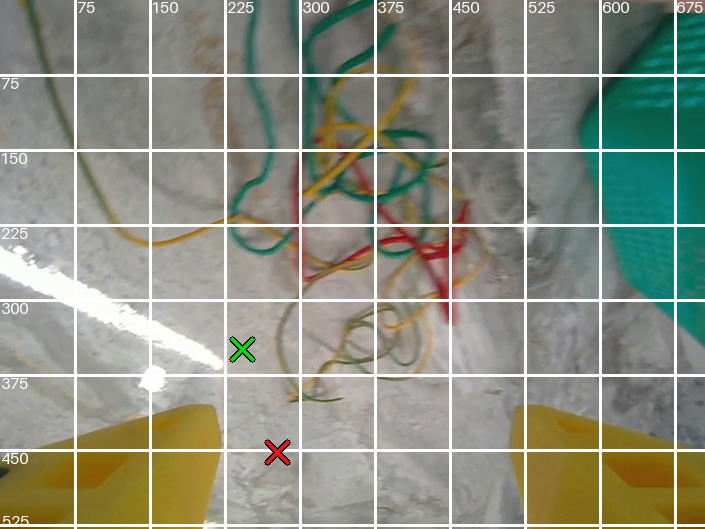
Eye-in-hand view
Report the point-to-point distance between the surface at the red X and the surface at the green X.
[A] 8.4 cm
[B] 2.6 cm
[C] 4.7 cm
[A] 8.4 cm
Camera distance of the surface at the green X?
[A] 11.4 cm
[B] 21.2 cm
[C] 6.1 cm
[B] 21.2 cm
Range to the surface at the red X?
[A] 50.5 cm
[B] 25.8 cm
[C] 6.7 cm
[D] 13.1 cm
[B] 25.8 cm
